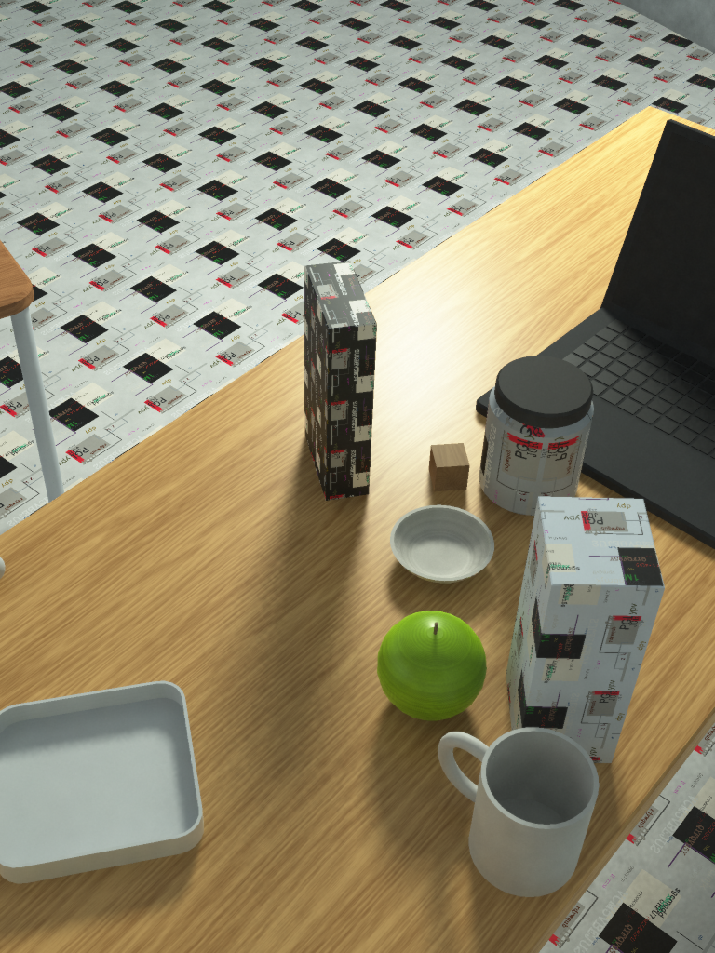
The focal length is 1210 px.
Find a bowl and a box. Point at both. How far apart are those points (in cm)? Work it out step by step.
Bowl: at (441, 543), depth ≈ 97.2 cm
Box: at (339, 378), depth ≈ 92.1 cm
Offset in the image plane ≈ 15.2 cm
Depth offset = 97.2 - 92.1 = 5.1 cm
Total distance = √(offset in the image plane² + depth offset²) = √(15.2² + 5.1²) = 16.0 cm
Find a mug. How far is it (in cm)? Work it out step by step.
Location: (532, 793)
Opposite edges: (515, 729), (525, 896)
Span in pixels = √((525 - 515)² + (896 - 729)²) = 167 px
Real span ≈ 10.4 cm
Depth = focal length · real span / span in pixels = 1210 · 10.4 / 167 = 75.4 cm
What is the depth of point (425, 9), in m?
3.632
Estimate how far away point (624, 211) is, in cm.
135.9
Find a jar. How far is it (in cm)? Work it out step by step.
Location: (535, 433)
Opposite edges: (519, 513), (551, 356)
Span in pixels = √((551 - 519)² + (513 - 356)²) = 160 px
Real span ≈ 12.9 cm
Depth = focal length · real span / span in pixels = 1210 · 12.9 / 160 = 97.6 cm
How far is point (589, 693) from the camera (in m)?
0.776
